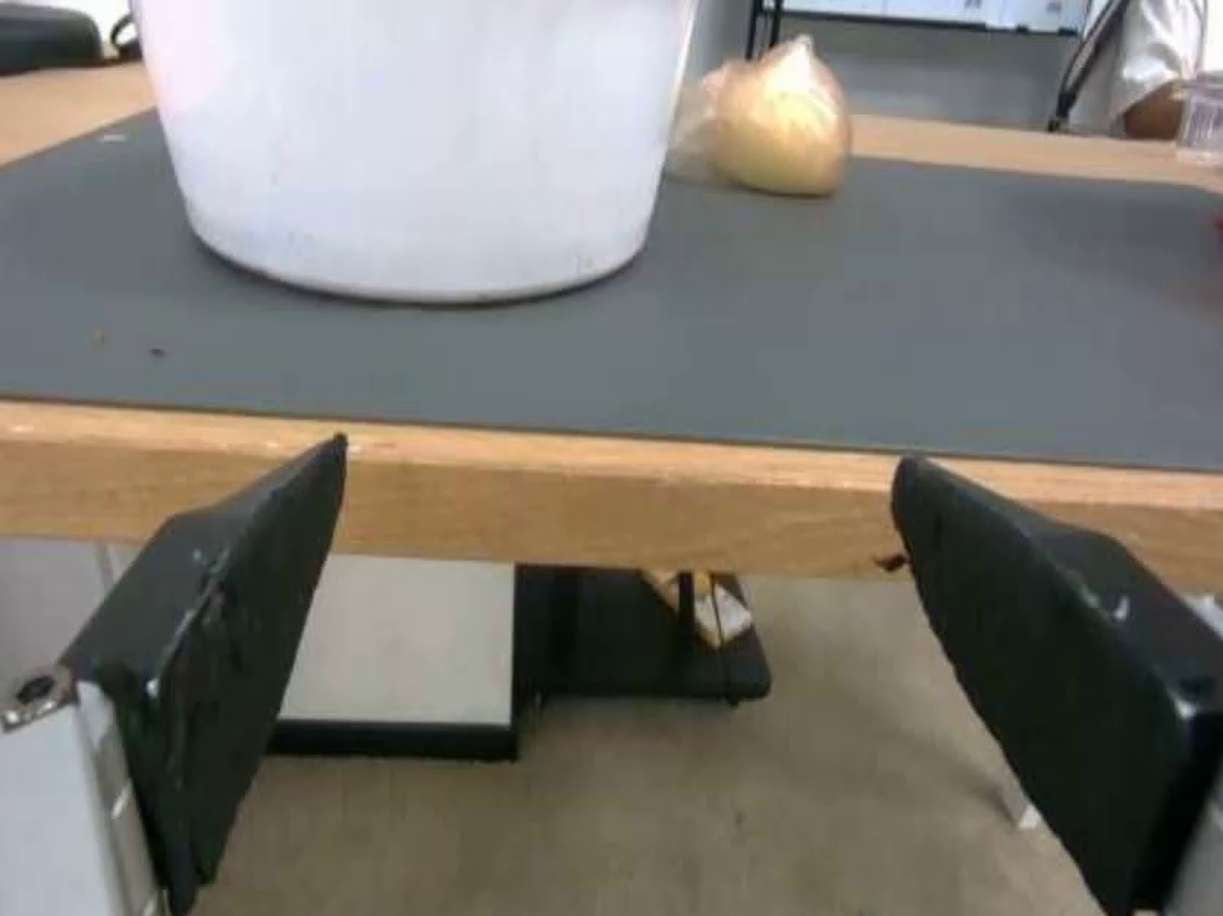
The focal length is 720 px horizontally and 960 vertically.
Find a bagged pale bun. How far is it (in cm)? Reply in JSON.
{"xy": [777, 119], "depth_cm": 38.9}
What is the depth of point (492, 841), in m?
1.013
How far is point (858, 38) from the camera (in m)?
2.784
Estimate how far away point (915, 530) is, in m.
0.119
